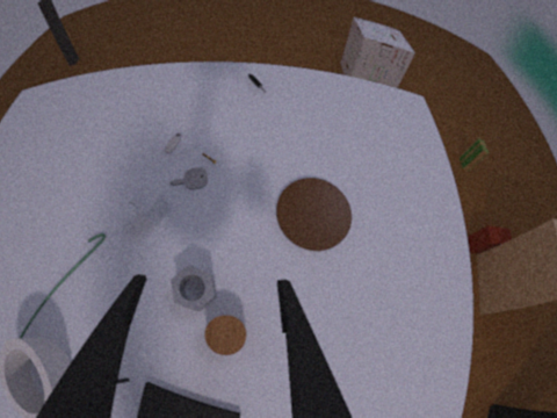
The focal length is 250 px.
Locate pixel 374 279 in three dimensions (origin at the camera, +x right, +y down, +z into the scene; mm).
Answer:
(106, 76, 250)

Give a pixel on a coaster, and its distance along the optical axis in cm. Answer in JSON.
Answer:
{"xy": [313, 214], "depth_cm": 26.8}

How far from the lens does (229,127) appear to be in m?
0.31

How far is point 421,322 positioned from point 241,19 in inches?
114.06

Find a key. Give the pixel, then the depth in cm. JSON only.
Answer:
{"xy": [193, 179], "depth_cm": 27.1}

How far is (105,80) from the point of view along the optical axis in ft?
1.13

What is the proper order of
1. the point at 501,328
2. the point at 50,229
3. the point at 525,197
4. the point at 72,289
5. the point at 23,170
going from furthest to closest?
the point at 525,197, the point at 501,328, the point at 23,170, the point at 50,229, the point at 72,289

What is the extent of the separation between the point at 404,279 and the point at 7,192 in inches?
23.97

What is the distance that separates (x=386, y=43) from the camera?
1.29m

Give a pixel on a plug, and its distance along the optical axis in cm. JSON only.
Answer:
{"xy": [173, 143], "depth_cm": 28.5}

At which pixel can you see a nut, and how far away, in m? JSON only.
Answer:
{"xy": [181, 285], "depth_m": 0.213}

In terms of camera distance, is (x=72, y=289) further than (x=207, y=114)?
No

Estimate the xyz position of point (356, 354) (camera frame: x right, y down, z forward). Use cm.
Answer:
(8.4, 14.8, 21.5)

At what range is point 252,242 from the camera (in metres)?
0.25

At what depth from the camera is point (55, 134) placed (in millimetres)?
285

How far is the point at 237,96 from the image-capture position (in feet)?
1.11

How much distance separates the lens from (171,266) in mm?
232

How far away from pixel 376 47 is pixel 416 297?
1.68m

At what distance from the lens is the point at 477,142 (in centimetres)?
134.4

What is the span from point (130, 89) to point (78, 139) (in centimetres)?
12.4

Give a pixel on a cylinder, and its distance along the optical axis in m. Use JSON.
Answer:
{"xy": [225, 334], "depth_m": 0.194}

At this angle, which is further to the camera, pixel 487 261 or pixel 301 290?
pixel 487 261
